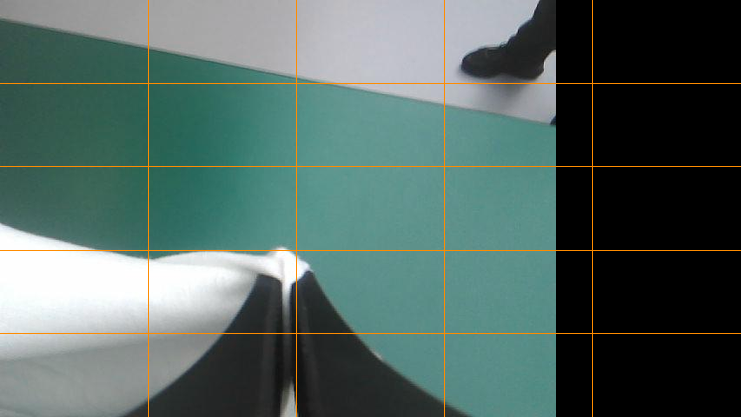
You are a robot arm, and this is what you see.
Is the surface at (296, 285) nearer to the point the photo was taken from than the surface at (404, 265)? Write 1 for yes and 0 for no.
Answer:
1
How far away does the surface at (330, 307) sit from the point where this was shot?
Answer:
roughly 0.095 meters
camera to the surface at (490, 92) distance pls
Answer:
roughly 1.606 meters
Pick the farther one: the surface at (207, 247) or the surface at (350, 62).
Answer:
the surface at (350, 62)
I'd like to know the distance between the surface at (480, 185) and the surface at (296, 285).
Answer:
roughly 0.486 meters
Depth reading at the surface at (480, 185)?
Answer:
roughly 0.527 meters
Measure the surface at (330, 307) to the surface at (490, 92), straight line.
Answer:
roughly 1.742 meters
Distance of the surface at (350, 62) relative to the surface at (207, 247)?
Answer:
roughly 1.338 meters
